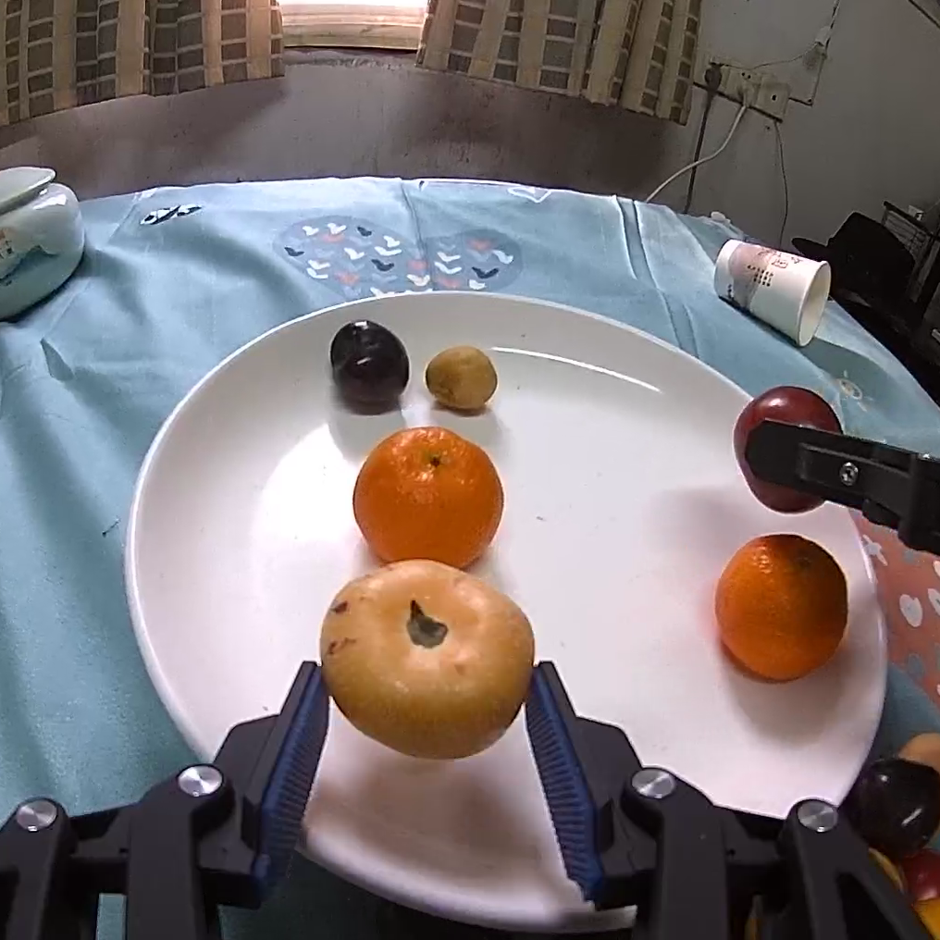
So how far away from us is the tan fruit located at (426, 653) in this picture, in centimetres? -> 10.7 centimetres
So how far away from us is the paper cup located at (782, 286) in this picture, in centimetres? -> 32.5 centimetres
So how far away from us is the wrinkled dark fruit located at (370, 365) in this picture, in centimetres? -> 21.2 centimetres
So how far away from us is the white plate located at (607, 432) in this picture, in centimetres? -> 23.6 centimetres
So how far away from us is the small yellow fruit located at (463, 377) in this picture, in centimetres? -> 22.0 centimetres
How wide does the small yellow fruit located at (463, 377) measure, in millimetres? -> 28 millimetres
